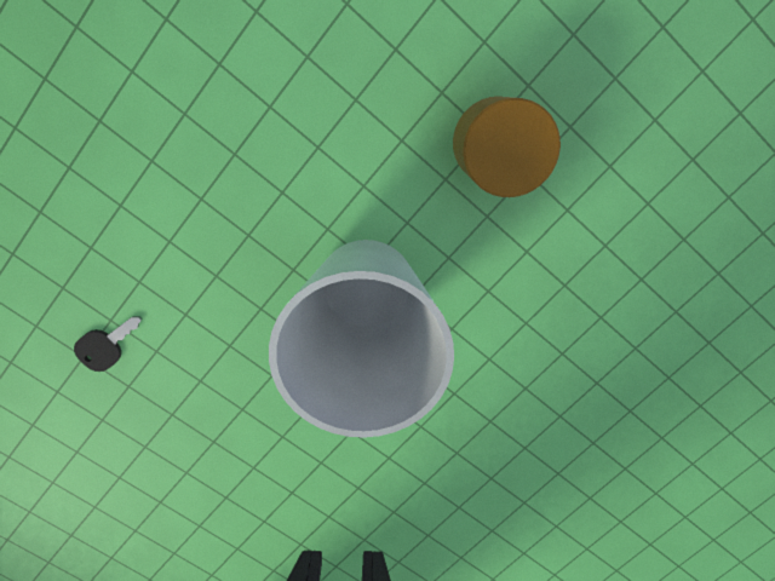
wrist-cam fingertip alignment to the cylinder:
right 2.4 inches; up 3.2 inches
approach-axis distance from the jaw tips to the cylinder:
5.4 inches
lateral correction for the key:
left
planar fingertip move to pixel x=143, y=183:
left 4.4 inches; up 2.4 inches
lateral correction for pixel x=164, y=516:
left
tool-frame planar TCP move to pixel x=242, y=295:
left 2.6 inches; up 0.0 inches
the cup z-depth:
11.2 inches
